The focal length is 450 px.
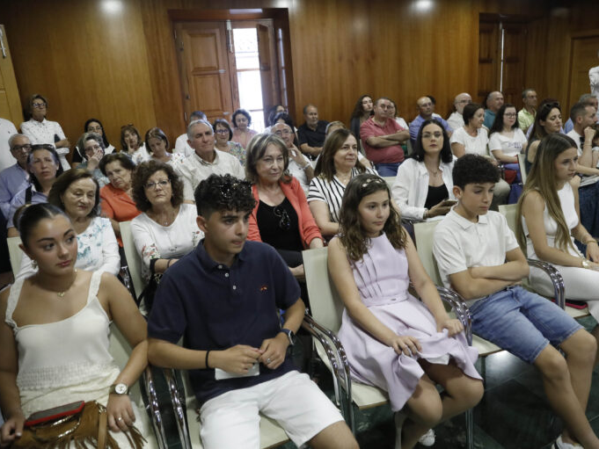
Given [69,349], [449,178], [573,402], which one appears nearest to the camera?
[69,349]

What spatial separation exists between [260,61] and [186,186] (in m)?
4.09

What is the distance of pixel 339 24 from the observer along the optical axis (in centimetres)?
682

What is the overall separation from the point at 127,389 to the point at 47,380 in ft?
0.85

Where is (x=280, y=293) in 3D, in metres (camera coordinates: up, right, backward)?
(-0.26, -0.07, -1.67)

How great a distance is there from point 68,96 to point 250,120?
2.40 metres

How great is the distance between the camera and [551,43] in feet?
28.4

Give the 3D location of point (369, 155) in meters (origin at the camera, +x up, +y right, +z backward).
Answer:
(0.75, 0.76, -4.78)

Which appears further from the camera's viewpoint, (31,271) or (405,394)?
(31,271)

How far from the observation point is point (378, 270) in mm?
1864

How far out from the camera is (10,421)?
1.32 meters

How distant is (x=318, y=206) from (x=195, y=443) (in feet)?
5.26

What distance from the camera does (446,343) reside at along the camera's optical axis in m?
1.60

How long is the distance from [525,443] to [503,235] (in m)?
0.90

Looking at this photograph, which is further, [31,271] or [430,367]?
[31,271]

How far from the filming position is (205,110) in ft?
21.7

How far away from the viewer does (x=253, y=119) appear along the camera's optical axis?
22.9 feet

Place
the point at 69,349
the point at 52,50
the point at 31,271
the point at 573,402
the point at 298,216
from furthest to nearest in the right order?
1. the point at 52,50
2. the point at 298,216
3. the point at 31,271
4. the point at 573,402
5. the point at 69,349

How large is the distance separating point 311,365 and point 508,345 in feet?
3.05

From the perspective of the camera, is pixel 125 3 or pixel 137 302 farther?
pixel 125 3

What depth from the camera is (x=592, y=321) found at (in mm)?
2828

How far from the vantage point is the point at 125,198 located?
2.97 m

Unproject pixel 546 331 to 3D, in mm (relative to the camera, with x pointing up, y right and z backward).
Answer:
(-459, 1057, -1881)
